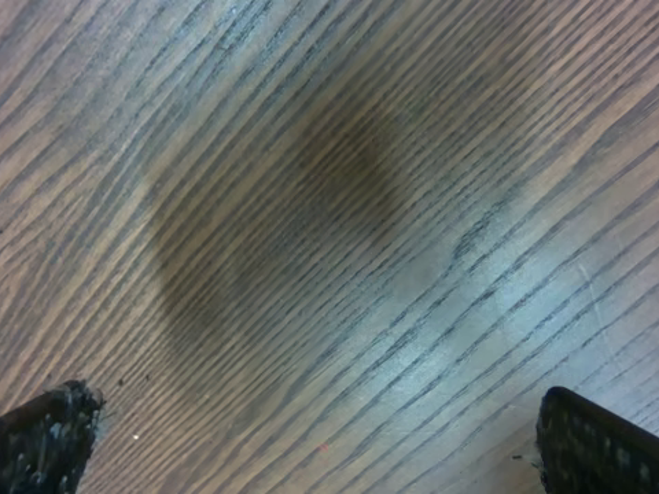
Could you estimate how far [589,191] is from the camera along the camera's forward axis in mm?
139

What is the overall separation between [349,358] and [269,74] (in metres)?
0.10

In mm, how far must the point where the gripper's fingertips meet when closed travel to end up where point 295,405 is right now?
78

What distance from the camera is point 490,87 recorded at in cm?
12.8

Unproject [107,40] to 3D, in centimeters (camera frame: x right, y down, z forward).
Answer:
(-6.2, -5.8, 12.2)

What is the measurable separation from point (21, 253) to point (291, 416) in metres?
0.11

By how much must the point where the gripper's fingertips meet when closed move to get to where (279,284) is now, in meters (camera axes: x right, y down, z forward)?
(-0.015, -0.022, 0.055)

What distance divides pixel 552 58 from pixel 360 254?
8.0 cm

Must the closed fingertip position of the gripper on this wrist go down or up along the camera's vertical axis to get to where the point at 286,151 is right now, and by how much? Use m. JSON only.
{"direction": "up", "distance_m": 0.063}

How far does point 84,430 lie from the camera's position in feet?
0.28

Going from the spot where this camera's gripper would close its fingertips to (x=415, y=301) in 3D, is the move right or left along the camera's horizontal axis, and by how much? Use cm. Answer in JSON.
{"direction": "right", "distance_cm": 3.1}

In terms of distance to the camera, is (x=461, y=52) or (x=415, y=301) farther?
(x=415, y=301)

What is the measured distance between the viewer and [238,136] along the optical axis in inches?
5.20

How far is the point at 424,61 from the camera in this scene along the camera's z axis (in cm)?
12.5

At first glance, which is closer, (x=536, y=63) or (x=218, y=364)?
(x=536, y=63)

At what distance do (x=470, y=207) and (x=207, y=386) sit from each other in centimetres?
11.2

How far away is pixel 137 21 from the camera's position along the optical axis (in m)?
0.12

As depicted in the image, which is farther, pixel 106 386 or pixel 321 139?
pixel 106 386

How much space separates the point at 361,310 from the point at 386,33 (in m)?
0.09

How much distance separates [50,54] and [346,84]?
8.4 centimetres

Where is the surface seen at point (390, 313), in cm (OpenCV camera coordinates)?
(2.1, 2.3, 15.4)

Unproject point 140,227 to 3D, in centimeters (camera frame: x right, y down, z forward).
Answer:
(-6.1, -0.6, 14.2)

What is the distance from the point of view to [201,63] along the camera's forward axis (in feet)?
0.41

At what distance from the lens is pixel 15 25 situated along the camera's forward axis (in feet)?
0.40

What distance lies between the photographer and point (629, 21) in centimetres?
12.2
